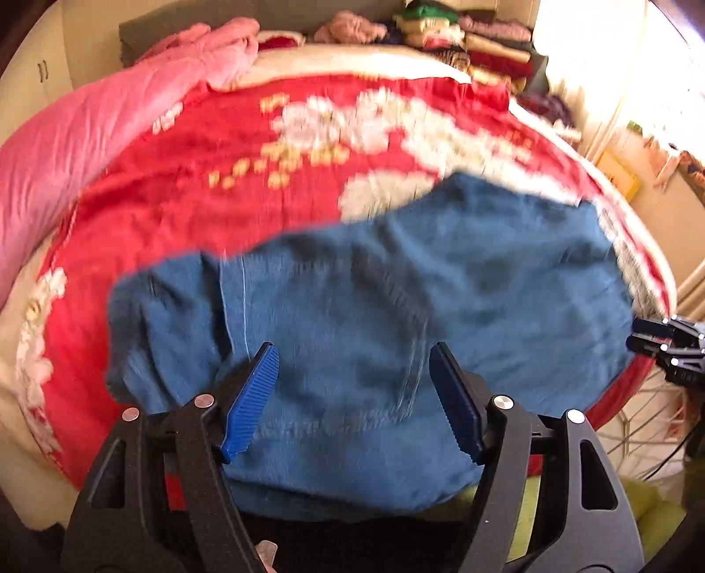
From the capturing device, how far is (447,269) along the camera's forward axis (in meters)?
0.181

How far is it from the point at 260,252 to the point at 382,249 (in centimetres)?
8.0

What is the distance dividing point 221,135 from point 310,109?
13.0 centimetres

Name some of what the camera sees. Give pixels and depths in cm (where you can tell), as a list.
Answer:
- pink quilt (88, 146)
- white wire rack (635, 418)
- gathered waistband (149, 334)
- red flowered bedspread (176, 185): 24.3 cm

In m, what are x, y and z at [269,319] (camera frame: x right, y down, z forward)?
(-0.046, 0.021, 0.145)

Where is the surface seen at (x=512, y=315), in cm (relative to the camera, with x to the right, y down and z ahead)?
(11.5, 2.5, 17.0)

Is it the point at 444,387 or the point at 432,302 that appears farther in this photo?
the point at 432,302

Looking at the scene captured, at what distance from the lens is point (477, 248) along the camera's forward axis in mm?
196

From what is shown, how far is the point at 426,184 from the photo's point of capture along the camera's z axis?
0.821ft

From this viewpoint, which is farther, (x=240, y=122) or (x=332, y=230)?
(x=240, y=122)

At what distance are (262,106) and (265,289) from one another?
0.998ft

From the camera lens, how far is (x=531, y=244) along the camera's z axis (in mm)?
203

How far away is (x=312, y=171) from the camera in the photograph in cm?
25.3

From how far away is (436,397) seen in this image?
0.137m

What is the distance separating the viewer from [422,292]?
169 millimetres

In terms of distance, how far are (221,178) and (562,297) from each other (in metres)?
0.346

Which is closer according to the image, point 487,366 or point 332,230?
point 487,366

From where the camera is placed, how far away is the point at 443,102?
427 millimetres
